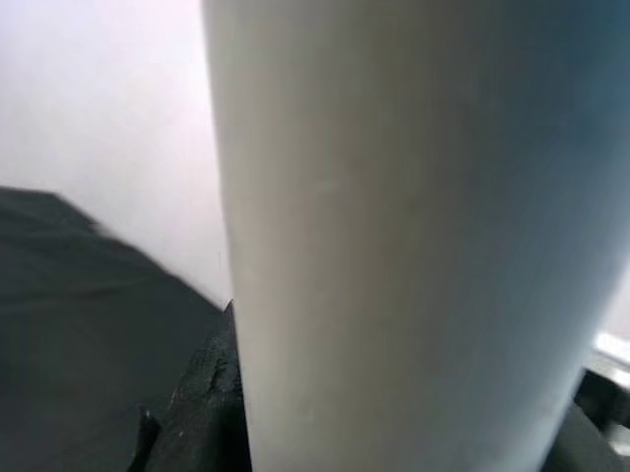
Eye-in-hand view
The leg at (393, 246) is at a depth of 5 centimetres.
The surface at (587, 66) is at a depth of 4 centimetres.
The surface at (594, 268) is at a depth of 5 centimetres.
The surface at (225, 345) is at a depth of 8 centimetres.
